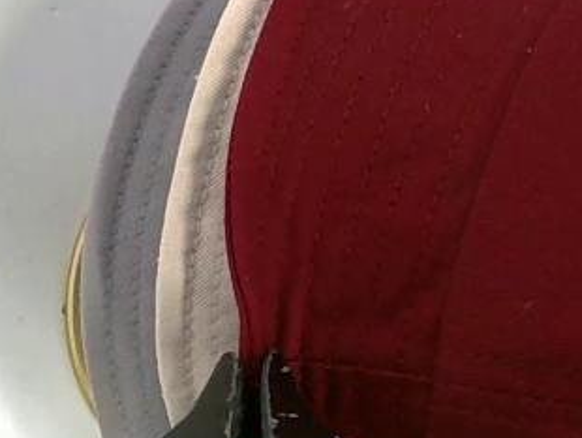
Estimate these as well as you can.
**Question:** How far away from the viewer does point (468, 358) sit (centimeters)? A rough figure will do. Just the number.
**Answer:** 12

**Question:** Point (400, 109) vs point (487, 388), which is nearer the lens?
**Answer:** point (487, 388)

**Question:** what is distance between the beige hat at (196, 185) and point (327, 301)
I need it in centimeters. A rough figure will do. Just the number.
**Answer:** 3

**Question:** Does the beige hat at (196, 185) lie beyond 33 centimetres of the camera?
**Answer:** no

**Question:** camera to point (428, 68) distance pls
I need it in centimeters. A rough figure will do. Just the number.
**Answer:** 14

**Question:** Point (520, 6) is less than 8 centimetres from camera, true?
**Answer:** no

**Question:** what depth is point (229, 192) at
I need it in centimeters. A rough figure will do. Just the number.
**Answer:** 15

